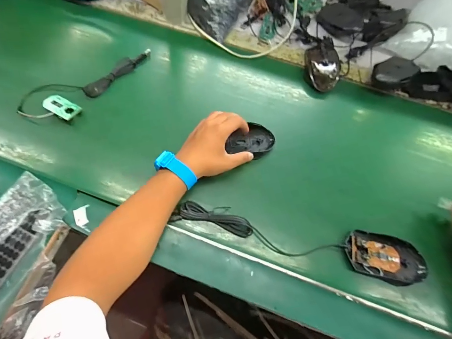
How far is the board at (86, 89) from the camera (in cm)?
52.1
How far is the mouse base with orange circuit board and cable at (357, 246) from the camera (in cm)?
40.1
